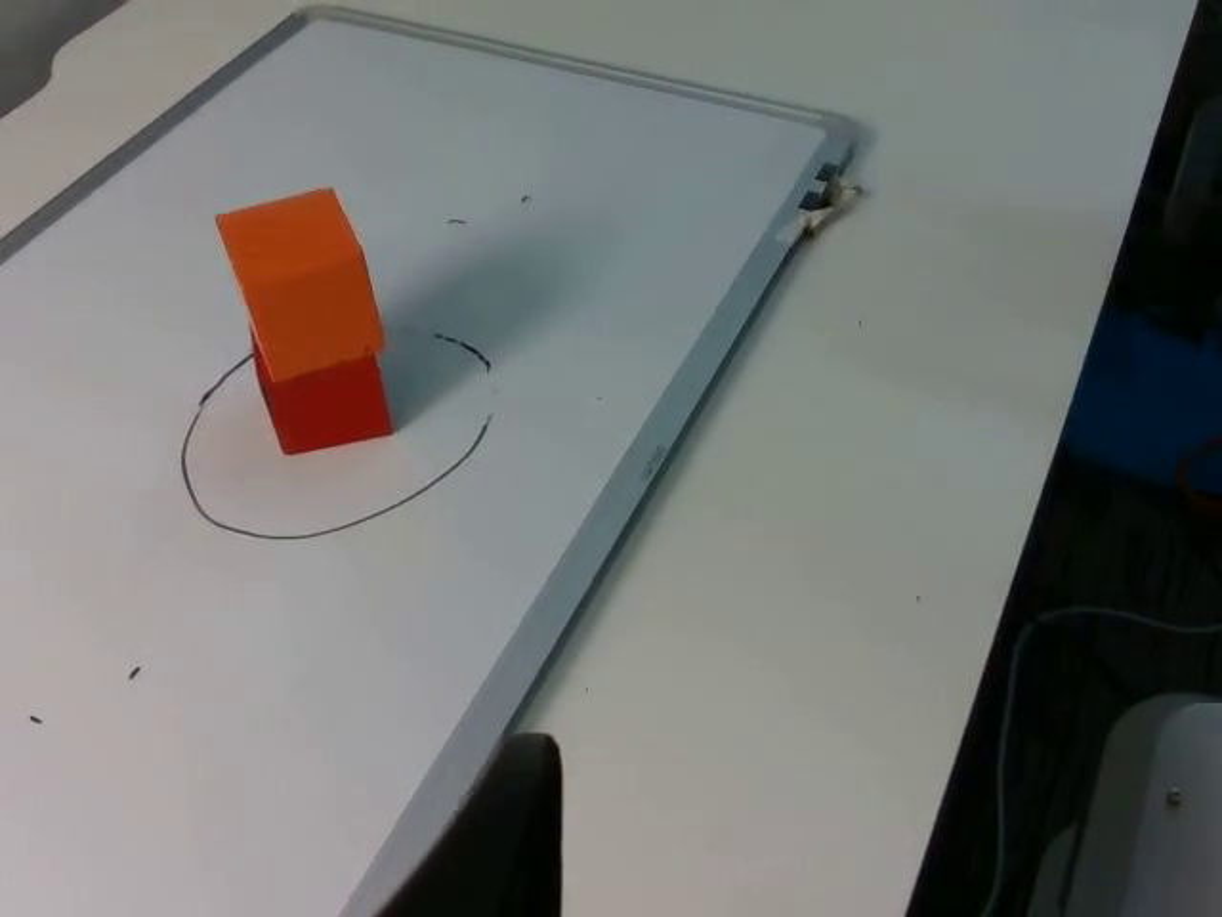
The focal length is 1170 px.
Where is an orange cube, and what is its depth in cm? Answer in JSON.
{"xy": [294, 249], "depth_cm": 46.1}
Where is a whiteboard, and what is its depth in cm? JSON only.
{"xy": [575, 228], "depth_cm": 63.2}
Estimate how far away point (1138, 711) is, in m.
0.680
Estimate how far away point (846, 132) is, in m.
0.688
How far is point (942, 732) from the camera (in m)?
0.436
